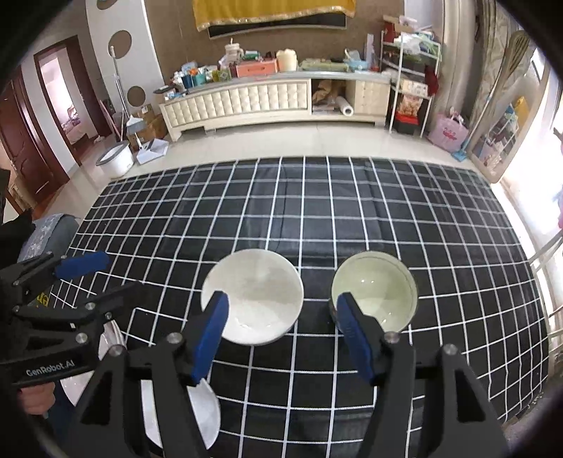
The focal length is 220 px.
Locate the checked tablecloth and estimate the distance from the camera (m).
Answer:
(352, 211), 0.355 m

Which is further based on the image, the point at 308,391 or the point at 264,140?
the point at 264,140

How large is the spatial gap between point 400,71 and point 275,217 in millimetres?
1521

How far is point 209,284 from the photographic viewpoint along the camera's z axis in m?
0.238

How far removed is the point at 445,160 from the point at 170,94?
6.825 feet

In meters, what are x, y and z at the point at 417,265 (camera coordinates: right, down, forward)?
(0.210, 0.041, 0.284)

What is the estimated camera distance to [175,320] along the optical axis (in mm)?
266

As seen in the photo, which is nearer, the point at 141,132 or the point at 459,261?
the point at 459,261

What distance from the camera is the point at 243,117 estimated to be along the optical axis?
55.23 inches

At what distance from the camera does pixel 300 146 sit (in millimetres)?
1277

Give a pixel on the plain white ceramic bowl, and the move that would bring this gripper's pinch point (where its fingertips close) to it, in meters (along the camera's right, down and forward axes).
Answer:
(253, 293), offset (-0.039, 0.034, 0.142)

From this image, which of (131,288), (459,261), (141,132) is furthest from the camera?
(141,132)

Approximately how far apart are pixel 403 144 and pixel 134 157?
2.159m

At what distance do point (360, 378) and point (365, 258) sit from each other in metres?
0.149

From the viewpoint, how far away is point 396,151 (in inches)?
47.84

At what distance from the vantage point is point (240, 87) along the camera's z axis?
1.204 meters

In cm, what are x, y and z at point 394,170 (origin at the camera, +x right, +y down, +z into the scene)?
(25.2, -15.3, 41.7)

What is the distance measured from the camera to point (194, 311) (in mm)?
274

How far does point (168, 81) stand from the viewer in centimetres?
136.2
